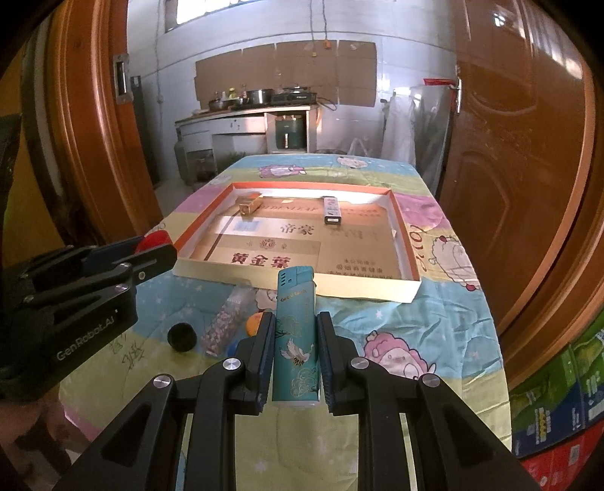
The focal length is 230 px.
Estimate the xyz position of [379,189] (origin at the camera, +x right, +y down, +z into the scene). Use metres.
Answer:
(0.142, -0.121, 0.378)

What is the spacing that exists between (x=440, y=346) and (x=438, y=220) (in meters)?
0.261

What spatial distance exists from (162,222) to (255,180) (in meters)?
0.233

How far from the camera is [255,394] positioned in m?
0.071

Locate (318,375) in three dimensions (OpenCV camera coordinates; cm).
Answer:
(0.9, 5.5, 9.9)

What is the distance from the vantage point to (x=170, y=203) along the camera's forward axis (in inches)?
77.56

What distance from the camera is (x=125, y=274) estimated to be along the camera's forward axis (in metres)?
0.096

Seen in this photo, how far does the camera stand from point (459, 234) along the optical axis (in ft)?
2.522

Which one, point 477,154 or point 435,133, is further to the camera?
point 435,133

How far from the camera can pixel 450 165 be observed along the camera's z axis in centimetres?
89.0

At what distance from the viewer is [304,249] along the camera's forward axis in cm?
30.3

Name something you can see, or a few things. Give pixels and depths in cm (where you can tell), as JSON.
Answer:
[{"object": "gold lighter", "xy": [249, 206], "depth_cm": 36.4}, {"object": "cartoon-print quilt", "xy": [433, 321], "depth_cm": 20.7}, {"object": "white-and-silver lighter", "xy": [332, 211], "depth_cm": 34.8}, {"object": "white-tiled kitchen wall", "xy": [234, 41]}, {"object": "clear patterned lighter", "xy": [226, 321]}, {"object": "teal lighter", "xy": [296, 332], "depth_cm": 11.3}]

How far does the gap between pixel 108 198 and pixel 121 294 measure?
0.325 metres

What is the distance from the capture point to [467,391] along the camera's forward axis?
0.144 meters

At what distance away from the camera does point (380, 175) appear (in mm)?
526

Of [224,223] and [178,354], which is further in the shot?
[224,223]

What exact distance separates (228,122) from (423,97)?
163.8 centimetres

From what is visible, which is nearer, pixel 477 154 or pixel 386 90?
pixel 477 154
